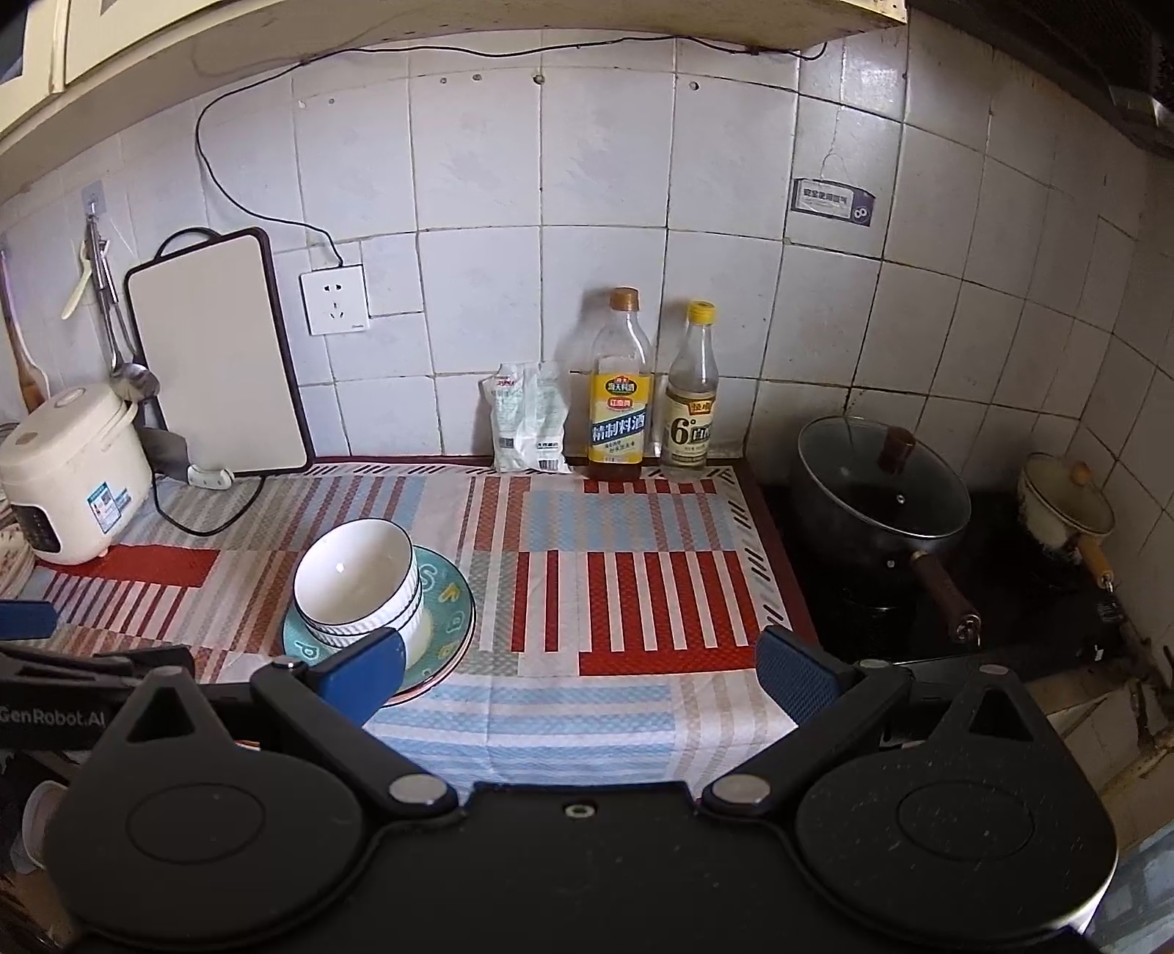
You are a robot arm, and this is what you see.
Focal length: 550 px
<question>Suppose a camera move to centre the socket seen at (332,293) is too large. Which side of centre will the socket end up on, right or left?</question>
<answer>right</answer>
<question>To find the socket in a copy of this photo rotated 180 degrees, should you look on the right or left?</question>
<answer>right</answer>
